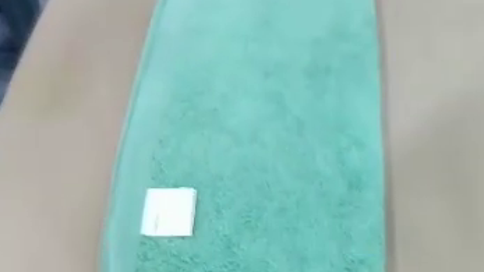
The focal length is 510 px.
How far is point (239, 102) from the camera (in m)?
0.346
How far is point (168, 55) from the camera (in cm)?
35.4
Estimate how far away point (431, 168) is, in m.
0.359
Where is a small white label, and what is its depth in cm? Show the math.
Location: (169, 214)
Endpoints: (142, 212), (194, 212)
Span in pixels = 194 - 142 = 52 px
Actual span ~ 3.2 cm
Depth = focal length * actual span / span in pixels = 510 * 3.2 / 52 = 31.4 cm
